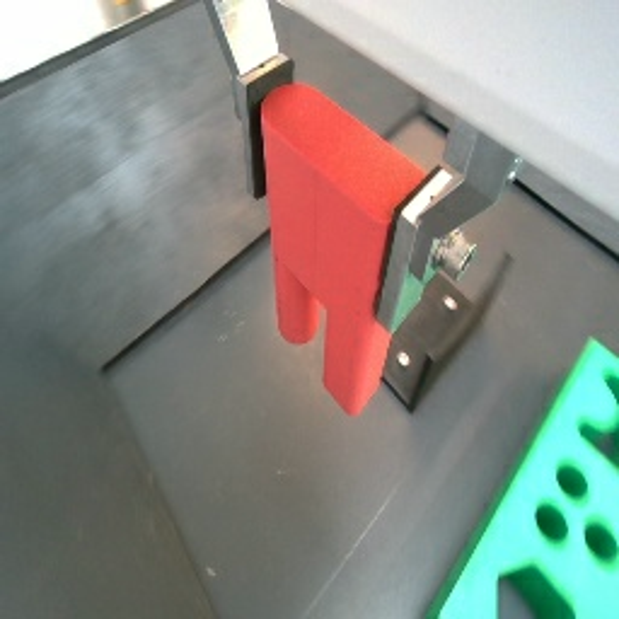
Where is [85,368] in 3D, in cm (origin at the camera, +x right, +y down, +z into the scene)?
(-20.7, 4.1, 36.0)

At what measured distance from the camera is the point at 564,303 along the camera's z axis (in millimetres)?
407

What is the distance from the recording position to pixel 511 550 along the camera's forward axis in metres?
0.256

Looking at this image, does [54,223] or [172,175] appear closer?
[54,223]

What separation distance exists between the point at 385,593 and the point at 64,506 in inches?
9.45

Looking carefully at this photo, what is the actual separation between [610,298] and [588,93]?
459 millimetres

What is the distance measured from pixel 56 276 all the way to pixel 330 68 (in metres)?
0.361

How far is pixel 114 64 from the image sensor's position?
374 mm

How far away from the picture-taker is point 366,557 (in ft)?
0.991

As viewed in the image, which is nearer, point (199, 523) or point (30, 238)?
point (199, 523)

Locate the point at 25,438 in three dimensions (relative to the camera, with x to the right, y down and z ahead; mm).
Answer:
(-203, 70, 275)

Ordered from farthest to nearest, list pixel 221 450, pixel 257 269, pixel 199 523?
pixel 257 269 > pixel 221 450 > pixel 199 523

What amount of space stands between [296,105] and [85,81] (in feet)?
1.058

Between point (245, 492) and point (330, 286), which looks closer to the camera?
point (330, 286)

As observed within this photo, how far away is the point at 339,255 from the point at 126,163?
322mm

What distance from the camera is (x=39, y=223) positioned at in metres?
0.346

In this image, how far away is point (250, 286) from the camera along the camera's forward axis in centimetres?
42.4

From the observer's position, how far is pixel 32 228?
1.127ft

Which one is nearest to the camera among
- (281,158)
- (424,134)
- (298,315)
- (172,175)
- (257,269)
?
(281,158)

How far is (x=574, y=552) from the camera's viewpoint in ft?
0.836

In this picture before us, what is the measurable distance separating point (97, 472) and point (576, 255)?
52.1cm

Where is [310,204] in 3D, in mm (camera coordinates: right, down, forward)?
(3, -29, 136)

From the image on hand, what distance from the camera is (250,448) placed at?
0.343 m
